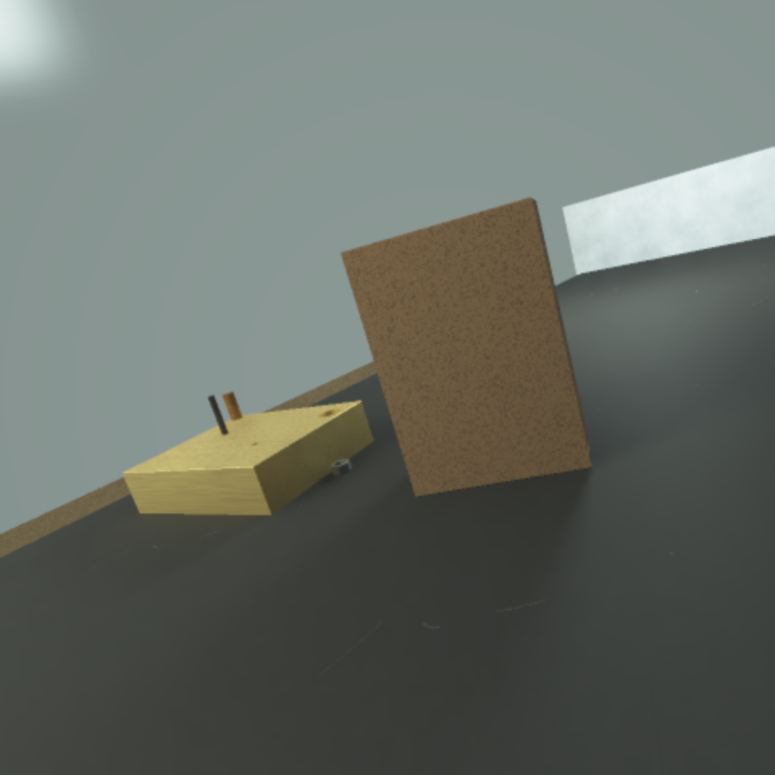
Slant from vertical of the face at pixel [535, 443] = 0 deg
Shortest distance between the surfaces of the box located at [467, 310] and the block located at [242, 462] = 10.1 cm
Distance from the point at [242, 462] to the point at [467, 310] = 23.6 cm
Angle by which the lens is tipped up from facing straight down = 78 deg
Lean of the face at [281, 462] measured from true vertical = 1 deg
